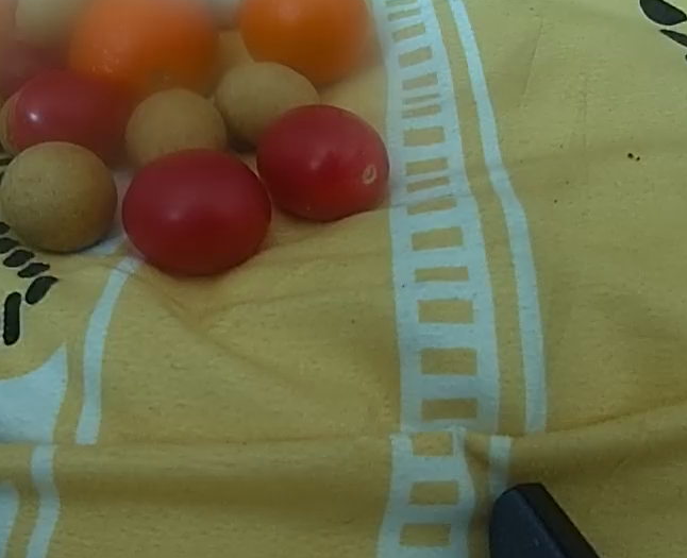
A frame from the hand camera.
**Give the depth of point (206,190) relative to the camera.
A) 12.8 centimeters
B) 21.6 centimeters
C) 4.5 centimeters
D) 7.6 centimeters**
A

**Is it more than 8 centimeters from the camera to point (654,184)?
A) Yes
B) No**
A

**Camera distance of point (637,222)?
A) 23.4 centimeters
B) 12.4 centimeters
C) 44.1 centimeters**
B

